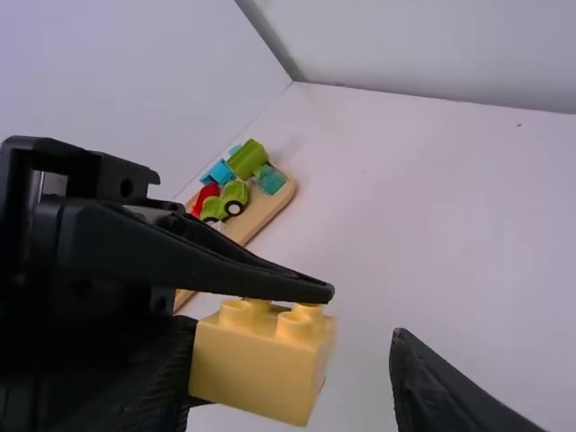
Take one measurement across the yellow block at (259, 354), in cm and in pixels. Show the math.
Physical size ≈ 3.0 cm
Endpoints: (245, 410), (273, 305)
Size in pixels = √((273 − 245)² + (410 − 305)²) = 109 px
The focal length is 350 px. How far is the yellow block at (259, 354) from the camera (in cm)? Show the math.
Distance = focal length × physical size ÷ size in pixels = 350 × 3.0 ÷ 109 = 9.6 cm
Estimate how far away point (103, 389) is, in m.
0.10
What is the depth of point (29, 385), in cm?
9.7
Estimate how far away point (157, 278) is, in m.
0.10
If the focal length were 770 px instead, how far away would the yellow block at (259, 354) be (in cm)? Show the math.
Distance = focal length × physical size ÷ size in pixels = 770 × 3.0 ÷ 109 = 21.2 cm
